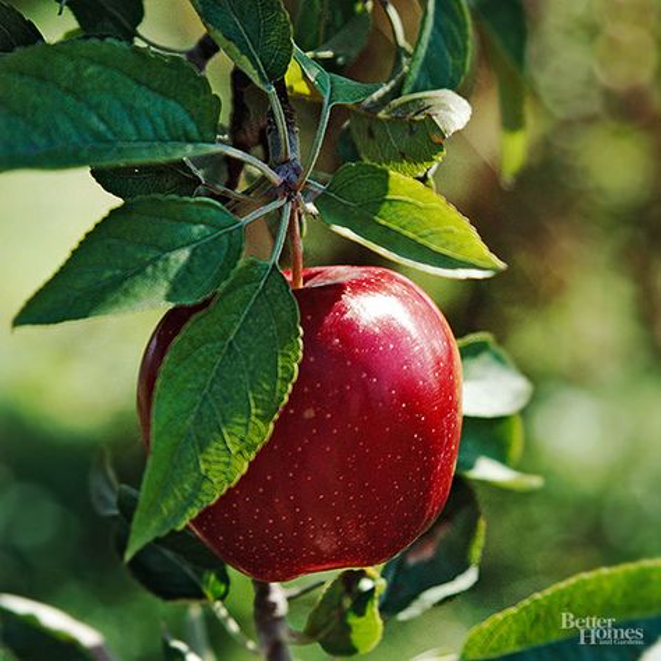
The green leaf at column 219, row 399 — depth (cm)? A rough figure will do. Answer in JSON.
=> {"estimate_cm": 42}
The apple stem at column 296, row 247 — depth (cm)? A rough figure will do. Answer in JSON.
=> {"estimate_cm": 46}
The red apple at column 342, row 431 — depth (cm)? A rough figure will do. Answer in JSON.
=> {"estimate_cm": 46}
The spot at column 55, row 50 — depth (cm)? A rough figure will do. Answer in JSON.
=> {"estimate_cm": 41}
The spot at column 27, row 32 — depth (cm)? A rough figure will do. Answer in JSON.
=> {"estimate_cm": 46}
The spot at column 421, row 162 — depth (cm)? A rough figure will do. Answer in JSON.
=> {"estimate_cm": 47}
